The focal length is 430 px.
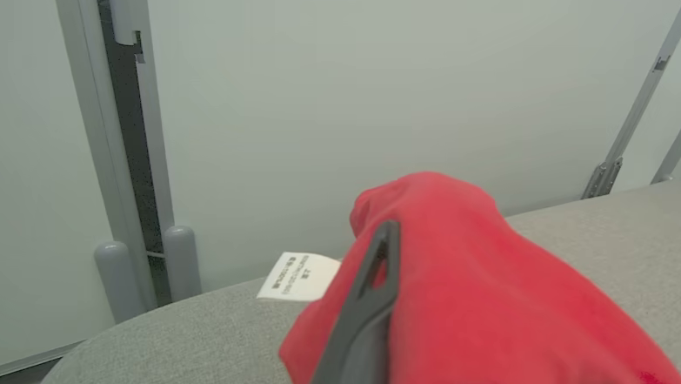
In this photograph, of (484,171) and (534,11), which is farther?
(484,171)

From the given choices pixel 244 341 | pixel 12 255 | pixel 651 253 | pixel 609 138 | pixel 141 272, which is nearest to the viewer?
pixel 244 341

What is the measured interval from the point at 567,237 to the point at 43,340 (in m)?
0.713

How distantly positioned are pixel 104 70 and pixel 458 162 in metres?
0.582

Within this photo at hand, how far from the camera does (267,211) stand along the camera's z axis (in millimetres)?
682

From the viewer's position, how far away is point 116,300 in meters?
0.641

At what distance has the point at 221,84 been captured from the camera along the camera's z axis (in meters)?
0.542

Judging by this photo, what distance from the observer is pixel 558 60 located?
2.538ft

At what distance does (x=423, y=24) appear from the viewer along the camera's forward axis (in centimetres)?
60.8

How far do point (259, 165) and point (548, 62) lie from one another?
0.560m

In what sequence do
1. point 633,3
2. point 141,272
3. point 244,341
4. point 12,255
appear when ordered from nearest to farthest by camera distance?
point 244,341 → point 12,255 → point 141,272 → point 633,3

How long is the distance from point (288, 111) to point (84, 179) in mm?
251

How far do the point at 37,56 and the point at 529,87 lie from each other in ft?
2.391

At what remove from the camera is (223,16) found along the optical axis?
0.499 metres

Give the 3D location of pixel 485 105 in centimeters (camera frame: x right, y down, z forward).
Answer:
(26.5, -15.9, 75.9)

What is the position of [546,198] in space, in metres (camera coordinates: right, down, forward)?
(0.544, 0.017, 1.064)

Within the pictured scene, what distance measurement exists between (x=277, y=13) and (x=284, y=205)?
0.283 metres

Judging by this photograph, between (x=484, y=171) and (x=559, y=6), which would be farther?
(x=484, y=171)

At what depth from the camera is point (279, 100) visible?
584 mm

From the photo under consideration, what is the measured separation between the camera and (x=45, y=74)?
1.517 ft

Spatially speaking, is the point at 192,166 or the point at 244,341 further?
the point at 192,166

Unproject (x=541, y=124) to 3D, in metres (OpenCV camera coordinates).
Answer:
(0.429, -0.147, 0.868)

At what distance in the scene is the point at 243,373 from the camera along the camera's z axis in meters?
0.297
